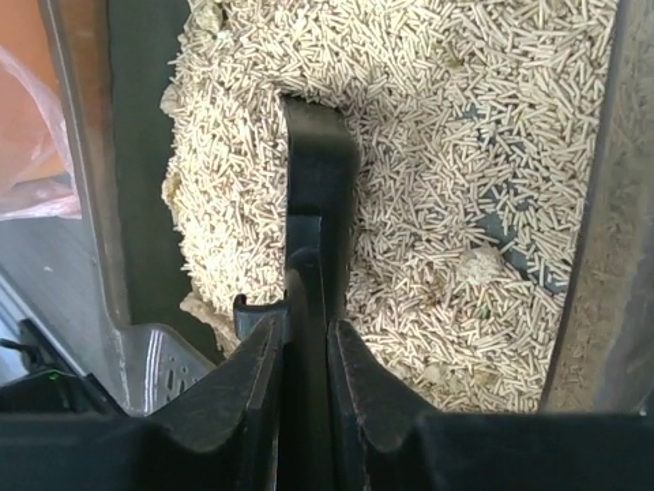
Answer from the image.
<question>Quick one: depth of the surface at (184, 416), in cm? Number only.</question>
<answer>8</answer>
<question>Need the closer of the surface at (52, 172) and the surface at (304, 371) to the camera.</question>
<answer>surface at (304, 371)</answer>
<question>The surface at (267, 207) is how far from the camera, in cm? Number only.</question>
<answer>24</answer>
